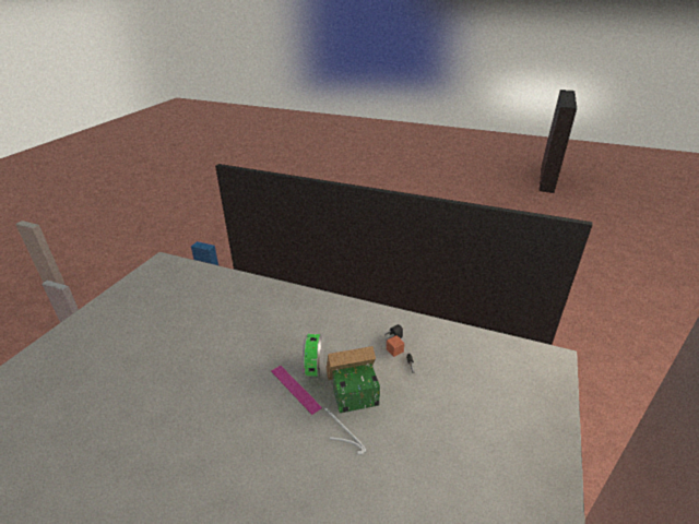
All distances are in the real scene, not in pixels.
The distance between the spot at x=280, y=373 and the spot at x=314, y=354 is 4.1 in.
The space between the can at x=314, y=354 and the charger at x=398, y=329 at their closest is 5.5 in.
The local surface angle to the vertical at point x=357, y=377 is 90°.
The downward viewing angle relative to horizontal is 34°.
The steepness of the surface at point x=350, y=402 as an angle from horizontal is 90°.
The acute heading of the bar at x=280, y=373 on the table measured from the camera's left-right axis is 49°.
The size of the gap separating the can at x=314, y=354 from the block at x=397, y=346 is 5.4 in.
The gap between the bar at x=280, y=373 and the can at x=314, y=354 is 0.8 in.
